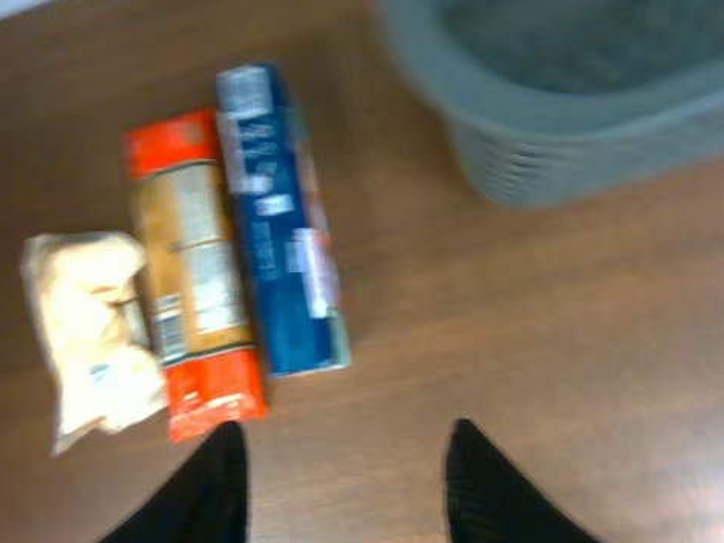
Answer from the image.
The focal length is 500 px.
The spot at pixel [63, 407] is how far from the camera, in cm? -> 47.6 centimeters
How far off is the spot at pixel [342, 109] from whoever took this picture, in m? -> 0.488 meters
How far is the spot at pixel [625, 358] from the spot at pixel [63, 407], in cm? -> 51.2 centimeters
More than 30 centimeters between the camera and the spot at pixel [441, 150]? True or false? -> true
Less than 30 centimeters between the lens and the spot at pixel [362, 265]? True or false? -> false
